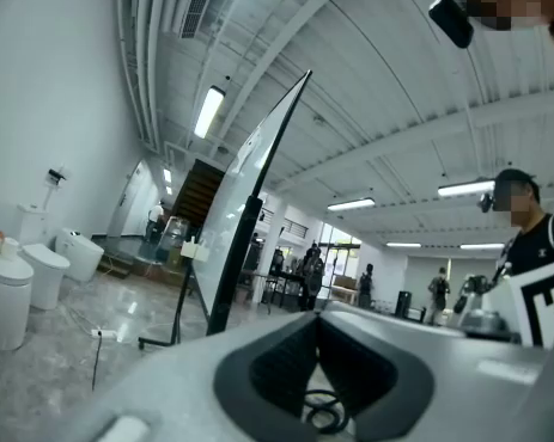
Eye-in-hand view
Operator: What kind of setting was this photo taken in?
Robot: It was taken in a large indoor space with a high white ceiling and a shiny grey floor.
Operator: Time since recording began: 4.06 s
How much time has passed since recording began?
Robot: 4.06 s
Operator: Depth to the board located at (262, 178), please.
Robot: ~0.45 m
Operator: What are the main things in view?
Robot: There are white toilets, a large board on a stand, ceiling lights, several people, and part of a grey device with dark pads in front.
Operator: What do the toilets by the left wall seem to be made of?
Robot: They seem to be made of glossy white ceramic.
